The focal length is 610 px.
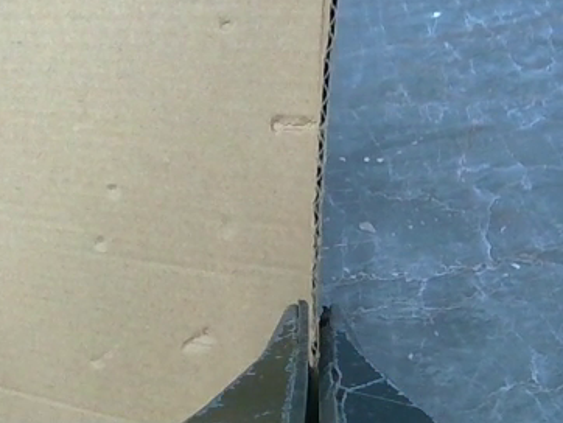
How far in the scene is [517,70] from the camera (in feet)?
1.162

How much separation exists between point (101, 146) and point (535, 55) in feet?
0.931

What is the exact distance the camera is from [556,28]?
369 mm

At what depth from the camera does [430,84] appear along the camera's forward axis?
0.363 m

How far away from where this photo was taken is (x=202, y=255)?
168 millimetres

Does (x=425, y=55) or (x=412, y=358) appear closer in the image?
(x=412, y=358)

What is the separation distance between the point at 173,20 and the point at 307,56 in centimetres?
3.7

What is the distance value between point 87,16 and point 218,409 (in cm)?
12.5

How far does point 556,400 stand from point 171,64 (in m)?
0.194

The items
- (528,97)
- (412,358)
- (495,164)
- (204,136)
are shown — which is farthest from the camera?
(528,97)

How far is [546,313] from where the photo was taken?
258 millimetres

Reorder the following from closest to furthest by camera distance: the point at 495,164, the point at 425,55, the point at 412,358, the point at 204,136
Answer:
the point at 204,136 < the point at 412,358 < the point at 495,164 < the point at 425,55

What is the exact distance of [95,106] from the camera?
0.570 ft

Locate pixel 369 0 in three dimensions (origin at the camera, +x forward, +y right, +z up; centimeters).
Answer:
(42.7, 6.1, 14.6)

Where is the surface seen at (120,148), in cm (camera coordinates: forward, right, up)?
(17.3, -4.4, 1.7)

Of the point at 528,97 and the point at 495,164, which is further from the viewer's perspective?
the point at 528,97

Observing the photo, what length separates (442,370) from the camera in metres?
0.253

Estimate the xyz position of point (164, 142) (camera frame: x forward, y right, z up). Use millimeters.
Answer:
(167, -31, 18)

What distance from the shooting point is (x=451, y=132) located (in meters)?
0.335

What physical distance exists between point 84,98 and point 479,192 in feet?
0.673

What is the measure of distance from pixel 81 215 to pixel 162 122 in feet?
0.133

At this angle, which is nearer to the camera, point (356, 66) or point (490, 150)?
point (490, 150)

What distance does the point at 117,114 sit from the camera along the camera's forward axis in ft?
0.562
